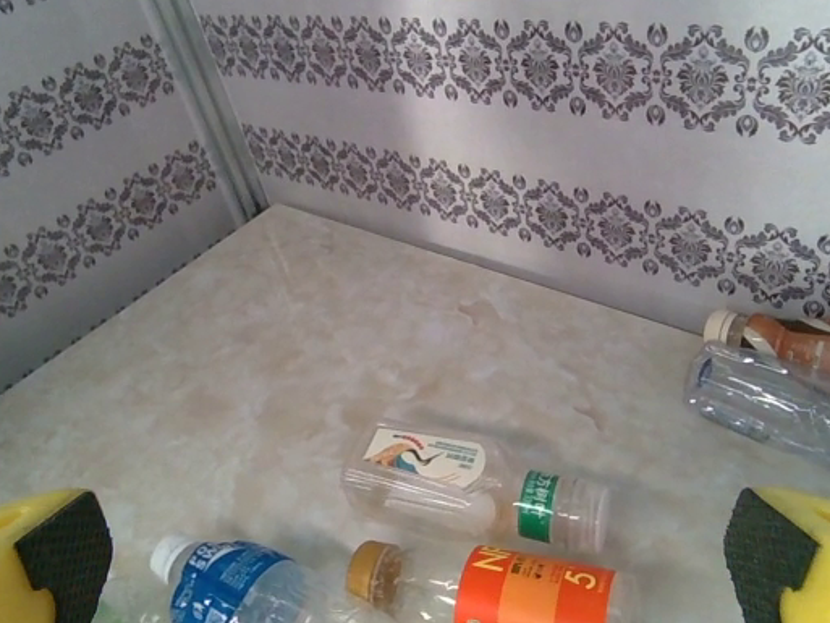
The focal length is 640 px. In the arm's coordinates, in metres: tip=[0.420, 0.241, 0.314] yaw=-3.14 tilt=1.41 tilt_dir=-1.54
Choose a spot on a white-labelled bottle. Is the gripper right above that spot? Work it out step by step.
White-labelled bottle: at (473, 476)
Spot straight below the gripper: below the image
Gap right in the image ≈ -0.014 m
Gap up in the image ≈ 0.188 m
Image right, in the arm's axes = (cos(yaw), sin(yaw)) = (cos(-3.14), sin(-3.14)) = (-1.000, -0.002)
Image up, in the arm's axes = (-sin(yaw), cos(yaw)) = (0.002, -1.000)
Move = gap right · image right + gap up · image up = -0.014 · (-1.000, -0.002) + 0.188 · (0.002, -1.000) = (0.014, -0.188) m
Target = tip + move = (0.420, 0.241) + (0.014, -0.188) = (0.434, 0.053) m
Distance to move = √(0.014² + (-0.188)²) = 0.189 m
Lined up (within 0.02 m)? 0.189 ≥ 0.02, so no
